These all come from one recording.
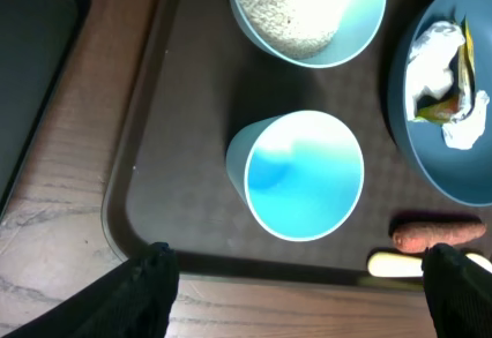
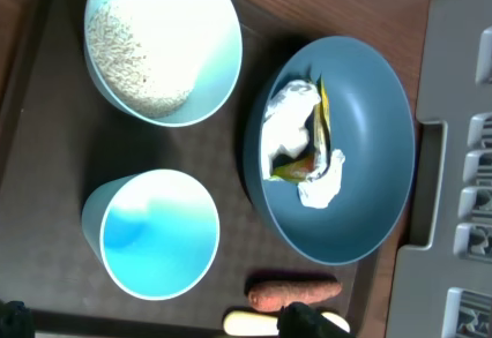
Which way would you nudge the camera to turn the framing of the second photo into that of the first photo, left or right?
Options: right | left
left

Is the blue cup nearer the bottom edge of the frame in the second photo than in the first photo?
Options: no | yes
yes

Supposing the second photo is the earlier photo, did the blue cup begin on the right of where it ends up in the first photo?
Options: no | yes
no

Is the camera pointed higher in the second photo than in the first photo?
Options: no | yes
yes

